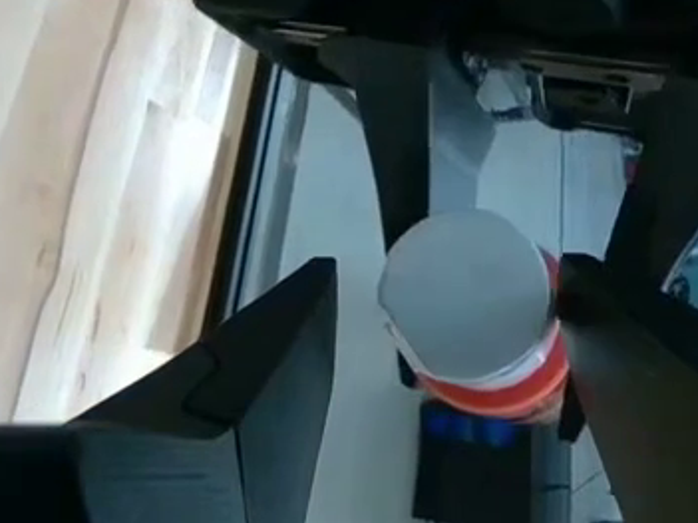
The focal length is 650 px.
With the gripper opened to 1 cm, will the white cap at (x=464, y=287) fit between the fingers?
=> No
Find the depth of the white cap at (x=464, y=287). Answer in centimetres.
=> ~10.2 cm
